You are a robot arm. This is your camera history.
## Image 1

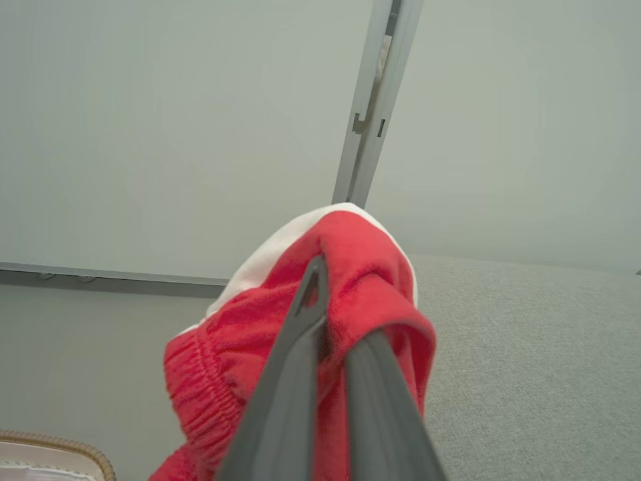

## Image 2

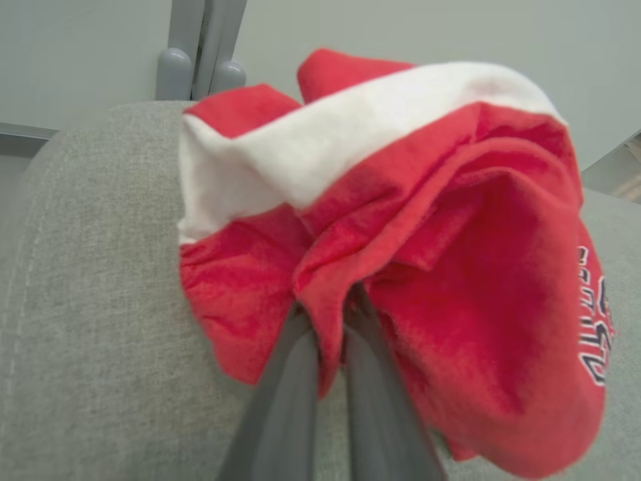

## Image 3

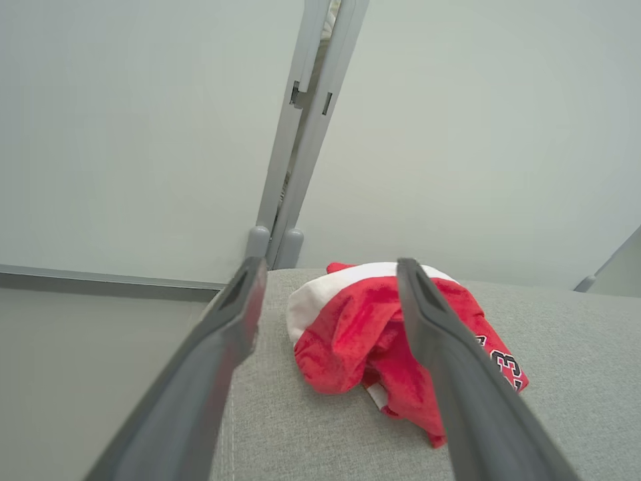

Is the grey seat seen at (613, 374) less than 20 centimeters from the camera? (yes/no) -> No
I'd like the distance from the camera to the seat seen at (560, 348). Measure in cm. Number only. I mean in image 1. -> 35.0
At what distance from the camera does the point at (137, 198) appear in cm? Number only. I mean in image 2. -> 14.2
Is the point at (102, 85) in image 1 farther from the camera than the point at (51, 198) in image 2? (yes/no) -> Yes
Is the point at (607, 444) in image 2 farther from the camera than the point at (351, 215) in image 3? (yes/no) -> No
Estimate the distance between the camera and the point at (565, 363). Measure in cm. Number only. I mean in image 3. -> 35.7
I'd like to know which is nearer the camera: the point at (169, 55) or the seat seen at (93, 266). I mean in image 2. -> seat seen at (93, 266)
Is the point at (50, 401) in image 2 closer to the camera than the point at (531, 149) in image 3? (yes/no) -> Yes
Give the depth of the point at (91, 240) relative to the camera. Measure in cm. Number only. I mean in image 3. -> 57.4
